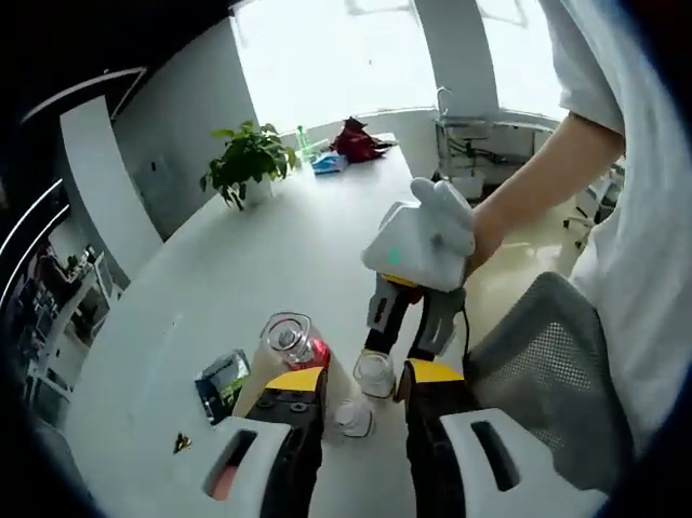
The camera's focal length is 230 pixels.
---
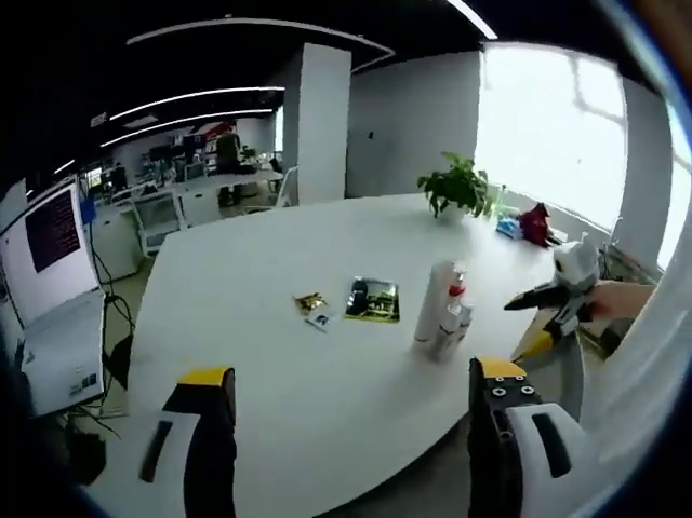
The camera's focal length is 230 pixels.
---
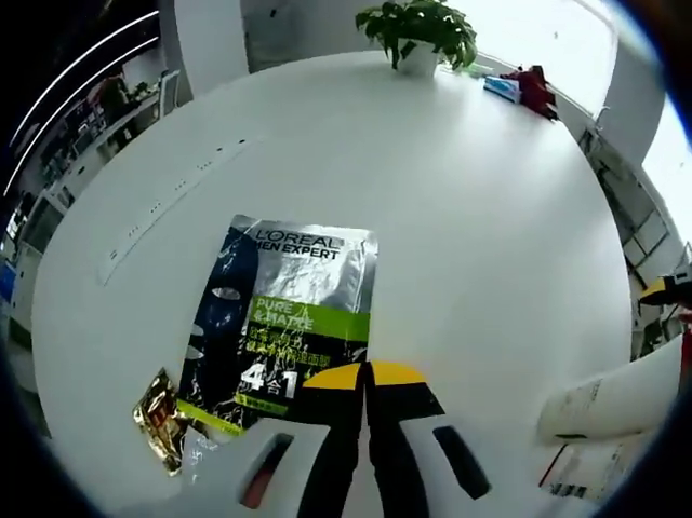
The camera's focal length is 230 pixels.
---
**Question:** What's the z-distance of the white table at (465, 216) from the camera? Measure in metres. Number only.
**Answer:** 0.182

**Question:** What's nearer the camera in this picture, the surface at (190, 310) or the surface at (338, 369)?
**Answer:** surface at (338, 369)

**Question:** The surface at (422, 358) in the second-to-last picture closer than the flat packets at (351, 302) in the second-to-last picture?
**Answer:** Yes.

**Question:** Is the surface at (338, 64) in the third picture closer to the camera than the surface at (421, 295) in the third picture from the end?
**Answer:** No.

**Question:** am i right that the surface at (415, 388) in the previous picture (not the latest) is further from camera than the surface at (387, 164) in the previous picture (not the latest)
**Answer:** No.

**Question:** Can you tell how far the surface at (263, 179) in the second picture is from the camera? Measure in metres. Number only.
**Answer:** 2.381

